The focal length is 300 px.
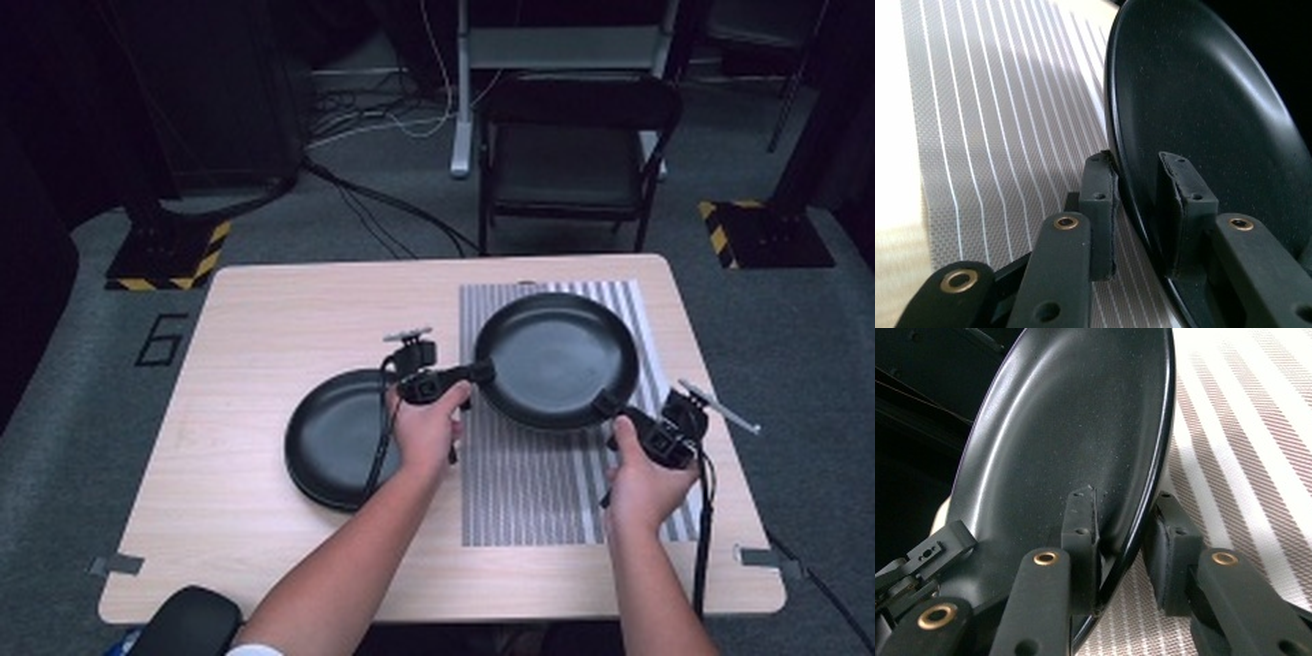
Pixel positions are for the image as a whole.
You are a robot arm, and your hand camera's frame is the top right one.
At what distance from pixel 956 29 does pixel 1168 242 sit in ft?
0.706

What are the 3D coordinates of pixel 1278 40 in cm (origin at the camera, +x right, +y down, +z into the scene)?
(14.0, -9.4, 21.5)

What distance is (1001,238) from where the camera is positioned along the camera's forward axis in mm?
167

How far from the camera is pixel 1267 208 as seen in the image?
0.193 metres

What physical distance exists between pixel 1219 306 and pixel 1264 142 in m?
0.184

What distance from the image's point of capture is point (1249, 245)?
0.061 m

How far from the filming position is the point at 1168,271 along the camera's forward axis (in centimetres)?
8.2

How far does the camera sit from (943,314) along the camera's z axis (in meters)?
0.051

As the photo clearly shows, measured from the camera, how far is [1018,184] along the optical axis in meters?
0.191

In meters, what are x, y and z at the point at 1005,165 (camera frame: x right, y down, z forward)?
(-0.055, 0.000, 0.191)

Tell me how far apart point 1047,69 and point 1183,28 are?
0.403 ft

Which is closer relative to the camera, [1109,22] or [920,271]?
[920,271]

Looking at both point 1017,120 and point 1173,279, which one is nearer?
point 1173,279

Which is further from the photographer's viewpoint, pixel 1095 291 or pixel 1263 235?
pixel 1095 291

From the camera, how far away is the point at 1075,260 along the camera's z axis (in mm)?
59

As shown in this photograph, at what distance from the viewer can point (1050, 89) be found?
0.255 meters

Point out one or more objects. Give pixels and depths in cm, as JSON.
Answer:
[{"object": "mat", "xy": [999, 128], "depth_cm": 20.1}]

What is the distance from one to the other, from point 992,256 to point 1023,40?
0.187 meters
